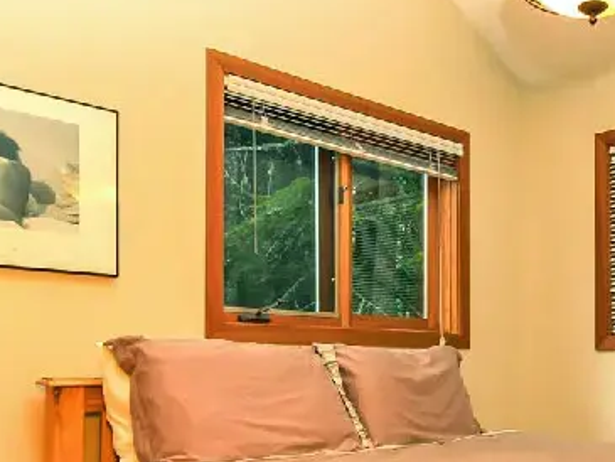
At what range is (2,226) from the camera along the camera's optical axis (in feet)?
7.56

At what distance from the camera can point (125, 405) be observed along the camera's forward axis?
85.2 inches

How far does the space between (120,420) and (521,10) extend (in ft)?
7.87

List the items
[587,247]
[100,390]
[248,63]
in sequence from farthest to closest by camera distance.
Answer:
[587,247], [248,63], [100,390]

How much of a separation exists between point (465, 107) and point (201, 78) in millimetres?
1329

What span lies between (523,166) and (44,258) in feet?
7.58

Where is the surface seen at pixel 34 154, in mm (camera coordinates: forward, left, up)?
(2387, 731, 192)

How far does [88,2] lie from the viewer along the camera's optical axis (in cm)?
258

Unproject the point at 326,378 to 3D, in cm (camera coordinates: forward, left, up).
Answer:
(240, -6, -45)

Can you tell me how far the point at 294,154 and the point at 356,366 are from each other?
37.4 inches

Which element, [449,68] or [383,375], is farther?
[449,68]

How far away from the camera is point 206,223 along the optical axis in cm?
272

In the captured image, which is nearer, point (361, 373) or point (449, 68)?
point (361, 373)

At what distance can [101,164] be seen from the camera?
8.20ft

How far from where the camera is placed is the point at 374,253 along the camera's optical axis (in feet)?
10.9

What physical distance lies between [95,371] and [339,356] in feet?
2.42

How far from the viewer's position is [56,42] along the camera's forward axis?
2504 millimetres

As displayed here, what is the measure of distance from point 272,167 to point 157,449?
1.33 metres

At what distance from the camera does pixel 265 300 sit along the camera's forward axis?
2946 millimetres

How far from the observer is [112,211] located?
2.49 meters

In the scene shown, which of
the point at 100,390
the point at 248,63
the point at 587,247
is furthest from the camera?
the point at 587,247

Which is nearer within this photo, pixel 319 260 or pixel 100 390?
pixel 100 390

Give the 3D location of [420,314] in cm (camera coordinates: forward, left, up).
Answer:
(344, -50, -37)
